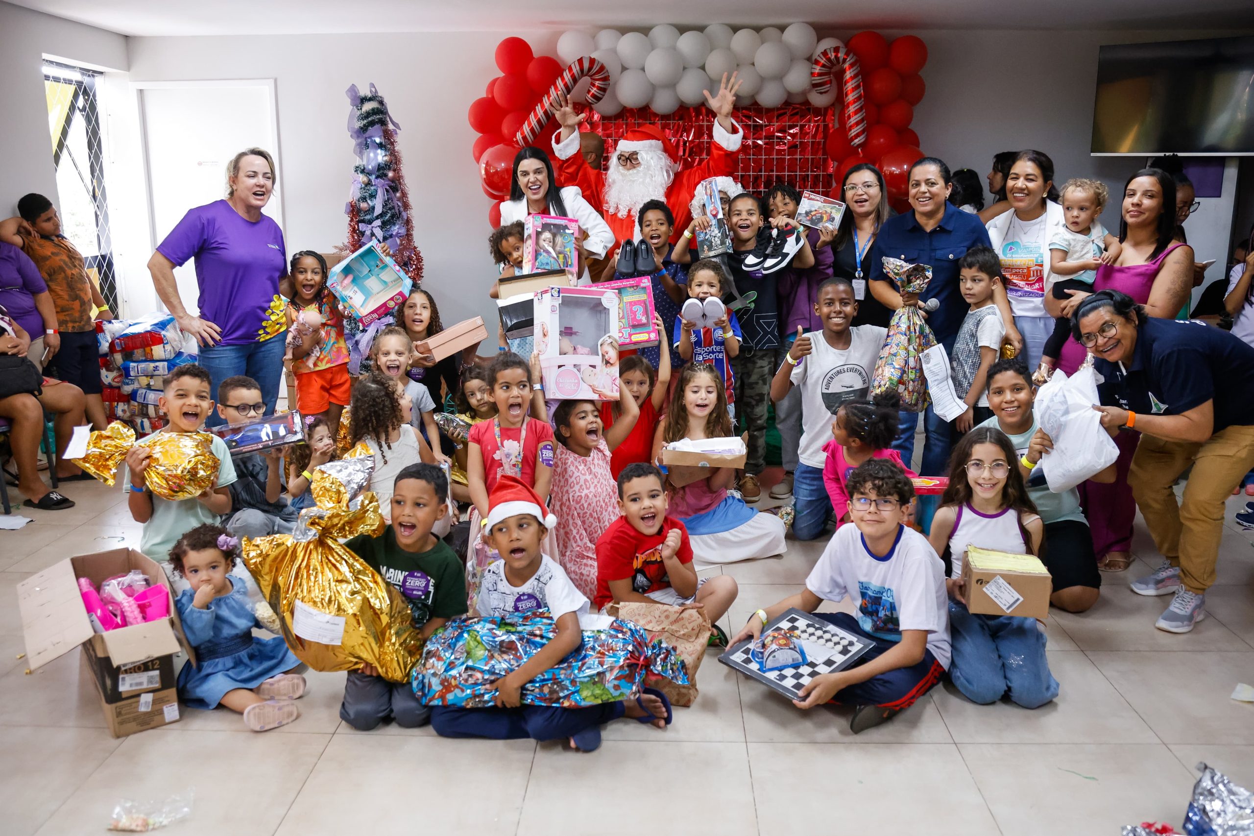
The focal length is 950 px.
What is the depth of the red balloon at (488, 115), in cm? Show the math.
Edge pixels: (467, 112), (505, 112)
Real span ≈ 25.5 cm
Span in the image = 505 − 467 = 38 px
Distance = focal length × real span ÷ span in the image = 950 × 25.5 ÷ 38 = 637.5 cm
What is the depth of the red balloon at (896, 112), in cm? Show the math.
Edge pixels: (879, 114), (913, 114)
Real span ≈ 22.4 cm
Span in the image = 913 − 879 = 34 px
Distance = focal length × real span ÷ span in the image = 950 × 22.4 ÷ 34 = 625.9 cm
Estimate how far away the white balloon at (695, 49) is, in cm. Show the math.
Edge pixels: (693, 30), (693, 67)
Real span ≈ 23.5 cm
Span in the image = 67 − 30 = 37 px
Distance = focal length × real span ÷ span in the image = 950 × 23.5 ÷ 37 = 603.4 cm
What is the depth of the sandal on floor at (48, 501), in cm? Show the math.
Edge pixels: (22, 504), (75, 504)
Real span ≈ 27.2 cm
Span in the image = 75 − 22 = 53 px
Distance = focal length × real span ÷ span in the image = 950 × 27.2 ÷ 53 = 487.5 cm
